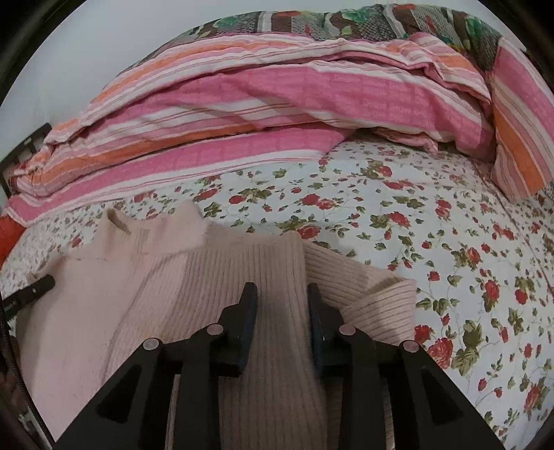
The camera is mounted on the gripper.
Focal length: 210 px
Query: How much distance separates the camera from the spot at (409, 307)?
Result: 3.6 inches
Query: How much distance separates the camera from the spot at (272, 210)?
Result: 8.0 inches
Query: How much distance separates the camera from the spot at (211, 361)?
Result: 2.4 inches
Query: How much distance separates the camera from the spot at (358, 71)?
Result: 8.6 inches
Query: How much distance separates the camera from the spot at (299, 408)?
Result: 2.4 inches
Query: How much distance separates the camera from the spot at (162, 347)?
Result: 2.4 inches
